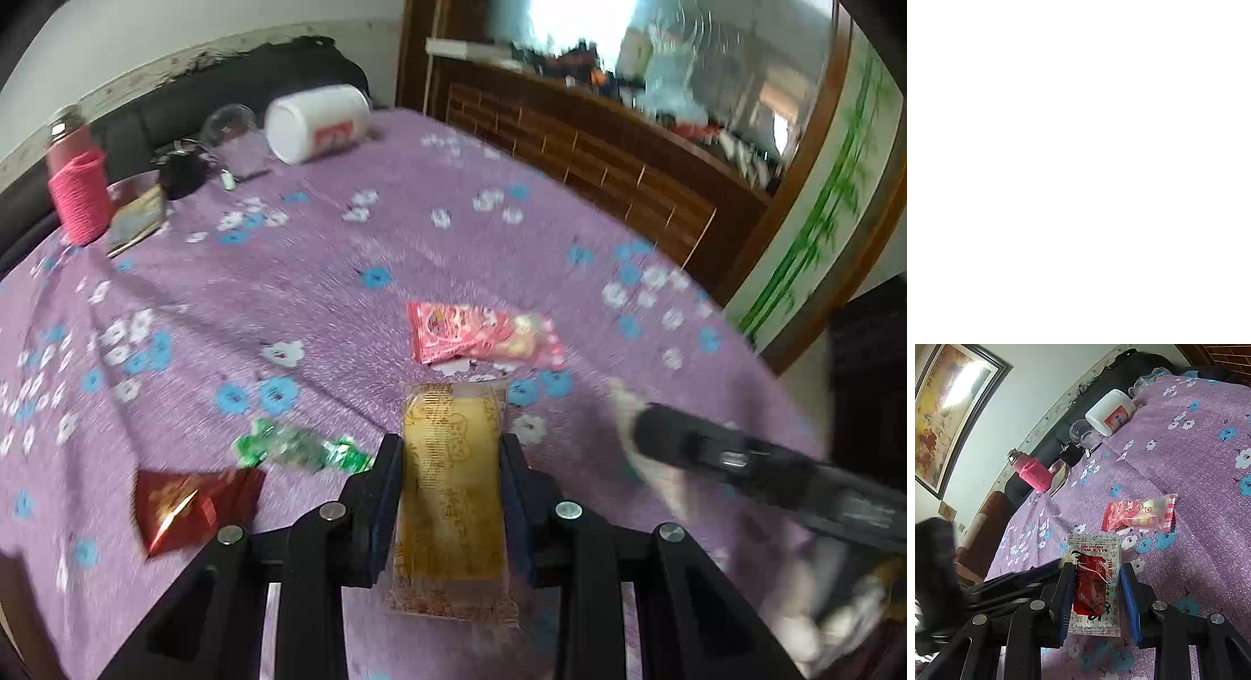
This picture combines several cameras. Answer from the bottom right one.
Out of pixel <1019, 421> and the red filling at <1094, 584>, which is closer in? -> the red filling at <1094, 584>
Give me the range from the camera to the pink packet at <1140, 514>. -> 19.1 cm
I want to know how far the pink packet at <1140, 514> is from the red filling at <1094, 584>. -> 10.1 cm
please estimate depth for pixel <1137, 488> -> 24.9 cm
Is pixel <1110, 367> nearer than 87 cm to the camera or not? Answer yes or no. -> no
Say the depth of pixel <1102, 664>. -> 13.0 cm
